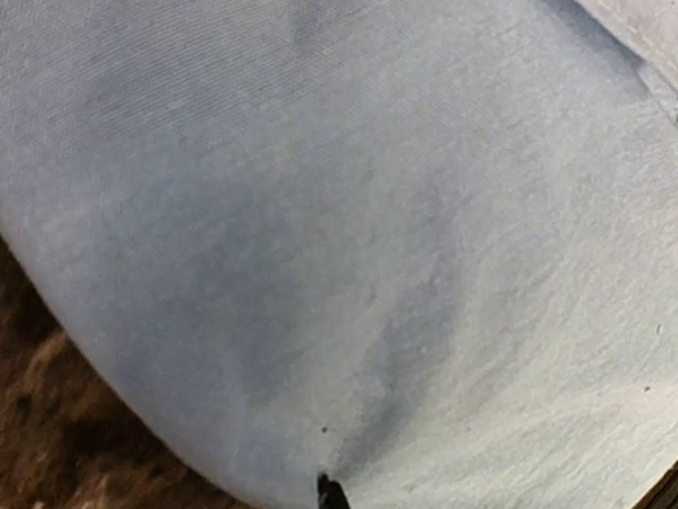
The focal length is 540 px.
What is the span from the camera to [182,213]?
0.070m

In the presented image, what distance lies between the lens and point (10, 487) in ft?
0.264

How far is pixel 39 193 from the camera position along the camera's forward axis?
0.063 metres

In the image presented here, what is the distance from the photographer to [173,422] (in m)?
0.078

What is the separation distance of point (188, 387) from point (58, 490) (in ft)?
0.130

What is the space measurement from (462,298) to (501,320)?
1.1cm

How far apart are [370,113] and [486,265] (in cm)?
3.4

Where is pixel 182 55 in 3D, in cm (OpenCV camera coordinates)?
(-2.0, -2.6, 6.5)

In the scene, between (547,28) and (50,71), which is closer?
(50,71)

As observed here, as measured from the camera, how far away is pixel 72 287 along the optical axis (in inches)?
2.67

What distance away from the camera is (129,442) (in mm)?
89

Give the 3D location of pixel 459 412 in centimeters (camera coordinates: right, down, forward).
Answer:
(2.3, 3.0, 9.7)

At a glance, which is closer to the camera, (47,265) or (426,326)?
(47,265)

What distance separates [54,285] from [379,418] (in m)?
0.057

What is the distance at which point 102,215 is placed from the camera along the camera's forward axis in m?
0.067

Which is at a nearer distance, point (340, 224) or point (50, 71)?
point (50, 71)

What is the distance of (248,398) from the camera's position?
80 millimetres

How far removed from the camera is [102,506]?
9.0 centimetres

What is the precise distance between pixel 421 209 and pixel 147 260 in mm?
43

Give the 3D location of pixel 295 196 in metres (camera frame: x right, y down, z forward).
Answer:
(-0.006, -0.008, 0.076)

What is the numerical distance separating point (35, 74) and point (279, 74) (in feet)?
0.110
